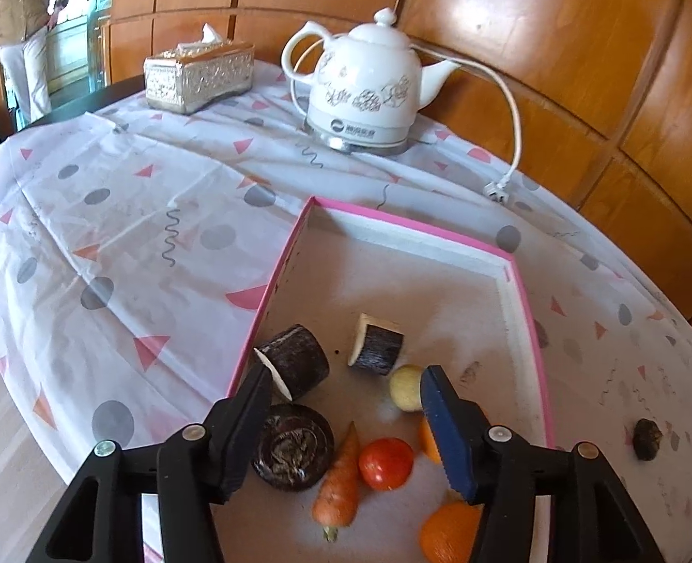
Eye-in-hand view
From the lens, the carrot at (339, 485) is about 13 centimeters away.
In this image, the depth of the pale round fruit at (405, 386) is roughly 17 centimeters.
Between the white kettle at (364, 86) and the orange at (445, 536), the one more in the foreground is the orange.
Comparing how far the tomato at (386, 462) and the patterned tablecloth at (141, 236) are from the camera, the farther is the patterned tablecloth.
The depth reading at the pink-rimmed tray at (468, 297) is 25 centimeters.
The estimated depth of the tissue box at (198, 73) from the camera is 37 centimeters.
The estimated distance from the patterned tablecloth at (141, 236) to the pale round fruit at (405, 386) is 23 centimeters.
